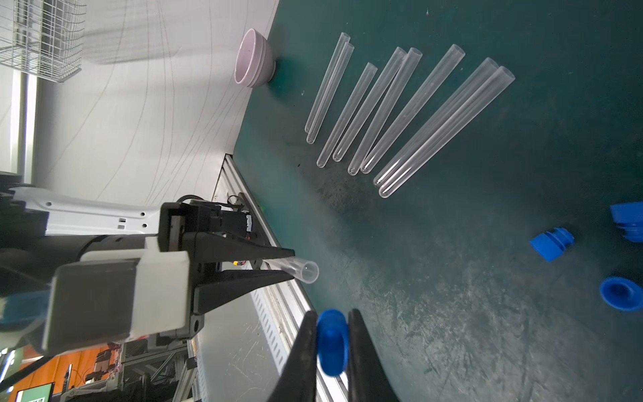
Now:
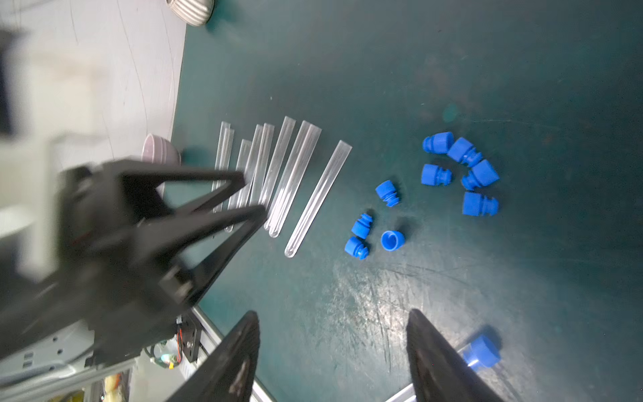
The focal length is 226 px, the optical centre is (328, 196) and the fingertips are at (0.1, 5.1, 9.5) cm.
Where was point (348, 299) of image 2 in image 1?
[477, 315]
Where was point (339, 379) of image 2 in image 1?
[429, 385]
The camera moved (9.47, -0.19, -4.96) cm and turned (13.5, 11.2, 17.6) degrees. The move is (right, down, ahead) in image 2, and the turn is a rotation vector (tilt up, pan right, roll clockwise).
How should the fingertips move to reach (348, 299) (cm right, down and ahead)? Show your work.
In image 1: (477, 315)
Lens distortion: small
Corrected for the turn = (477, 315) rotated by (-13.5, -11.2, -17.6) degrees = (471, 324)
Disparity in x = 471 − 348 = 123 px
Pixels from centre = 471 − 328 = 143 px
Depth = (focal length × move right − pixels from centre × move ahead) / disparity = (226 × 9.47 − 143 × (-4.96)) / 123 = (2140.22 − (-709.28)) / 123 = 2849.5 / 123 = 23.2 cm
Right of the camera ≈ 2.0 cm
Down from the camera ≈ 9.9 cm
Offset = (right, down, depth) − fingertips = (2.0, 9.9, 23.2) − (0.1, 5.1, 9.5) = (1.9, 4.8, 13.7) cm
Between the fingers? no
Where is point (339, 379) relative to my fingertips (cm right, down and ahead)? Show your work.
In image 1: (429, 385)
Lens distortion: small
Corrected for the turn = (429, 385) rotated by (-13.5, -11.2, -17.6) degrees = (463, 427)
Disparity in x = 463 − 339 = 124 px
Pixels from centre = 463 − 328 = 135 px
Depth = (focal length × move right − pixels from centre × move ahead) / disparity = (226 × 9.47 − 135 × (-4.96)) / 124 = (2140.22 − (-669.6)) / 124 = 2809.82 / 124 = 22.7 cm
Right of the camera ≈ 1.0 cm
Down from the camera ≈ 17.2 cm
Offset = (right, down, depth) − fingertips = (1.0, 17.2, 22.7) − (0.1, 5.1, 9.5) = (0.9, 12.1, 13.2) cm
Between the fingers? no
